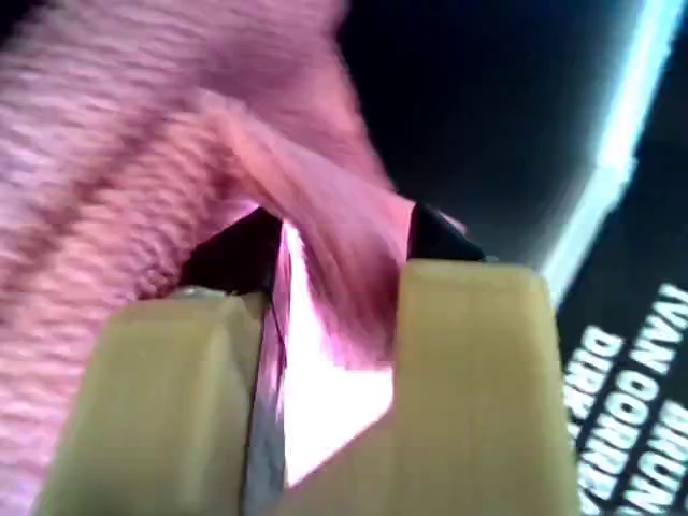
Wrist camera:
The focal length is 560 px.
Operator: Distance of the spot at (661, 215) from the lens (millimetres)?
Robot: 611 mm from the camera.
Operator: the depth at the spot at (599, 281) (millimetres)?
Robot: Roughly 597 mm.
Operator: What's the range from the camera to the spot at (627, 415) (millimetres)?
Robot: I'd say 535 mm.
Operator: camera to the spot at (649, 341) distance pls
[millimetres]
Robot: The camera is 559 mm from the spot at (649, 341).
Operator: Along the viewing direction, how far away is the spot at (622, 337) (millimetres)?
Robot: I'd estimate 568 mm.
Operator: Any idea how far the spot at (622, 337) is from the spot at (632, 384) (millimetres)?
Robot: Looks like 50 mm.
